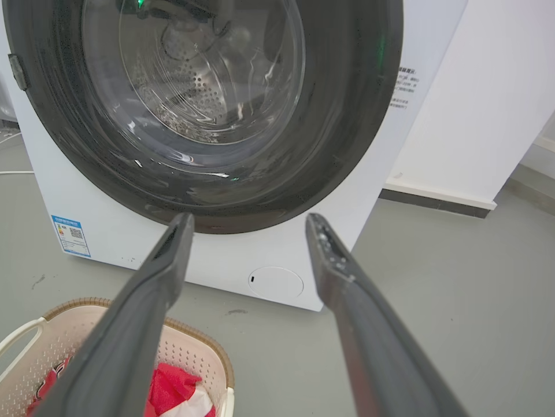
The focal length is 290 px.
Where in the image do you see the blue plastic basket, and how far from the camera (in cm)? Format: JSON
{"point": null, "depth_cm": null}
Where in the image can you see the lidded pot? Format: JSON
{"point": null}
